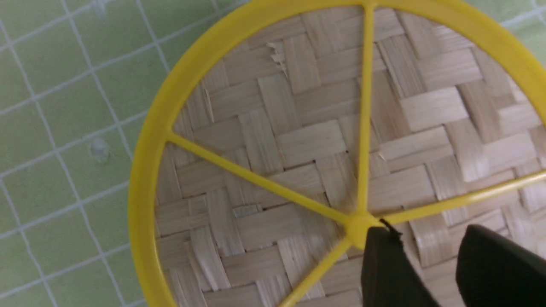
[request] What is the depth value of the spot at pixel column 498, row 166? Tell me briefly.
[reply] Close to 7.0 inches.
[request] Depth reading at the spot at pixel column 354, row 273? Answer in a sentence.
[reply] It's roughly 7.0 inches from the lens.
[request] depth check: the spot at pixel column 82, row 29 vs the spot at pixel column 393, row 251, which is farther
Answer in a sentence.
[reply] The spot at pixel column 82, row 29, it's more distant.
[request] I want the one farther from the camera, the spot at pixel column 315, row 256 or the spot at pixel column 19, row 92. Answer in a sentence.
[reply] My answer is the spot at pixel column 19, row 92.
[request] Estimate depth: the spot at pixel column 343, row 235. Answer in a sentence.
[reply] I'd say 7.0 inches.
